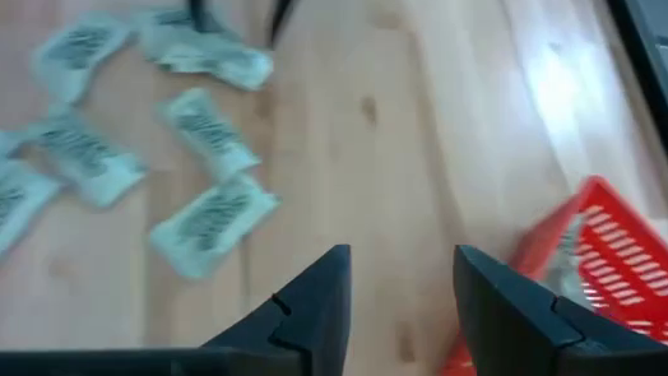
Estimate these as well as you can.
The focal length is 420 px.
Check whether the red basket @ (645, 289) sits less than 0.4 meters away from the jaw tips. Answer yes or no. yes
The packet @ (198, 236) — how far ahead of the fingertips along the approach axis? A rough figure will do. The packet @ (198, 236): 9 centimeters.
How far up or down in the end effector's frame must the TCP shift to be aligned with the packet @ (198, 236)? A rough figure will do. It's 3 centimeters down.
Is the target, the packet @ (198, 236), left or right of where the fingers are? I'm going with left.
